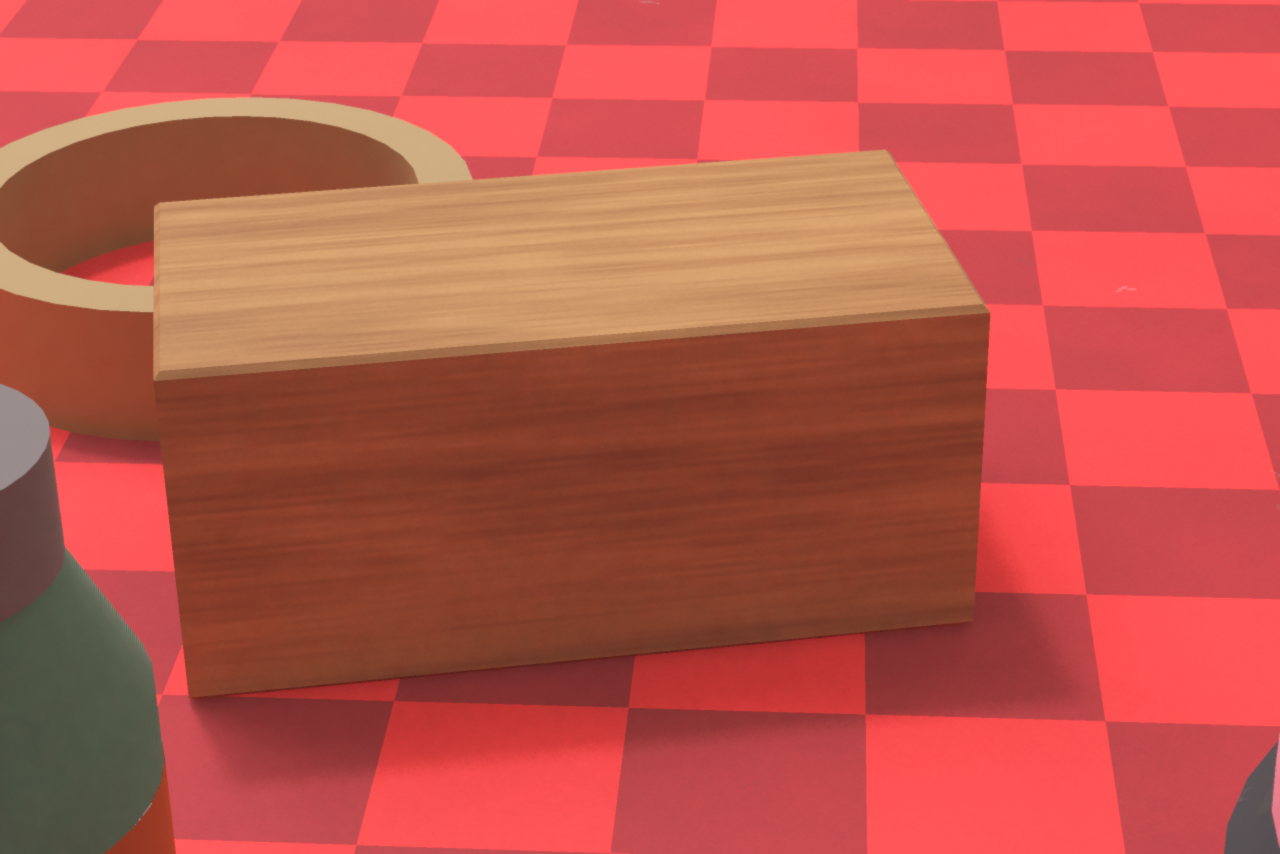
Prompt: How broad is the block seen at <563, 419> in cm? Answer in a sentence.
Response: The block seen at <563, 419> is approximately 7.6 cm in width.

Prompt: Camera-to-block seen at <563, 419> range in cm? Answer in a sentence.
Response: The block seen at <563, 419> is at a depth of 36.5 cm.

Prompt: Let me know the length of the block seen at <563, 419>. Report lengths in cm. Answer in a sentence.
Response: Along its longest axis, the block seen at <563, 419> measures 11.4 cm.

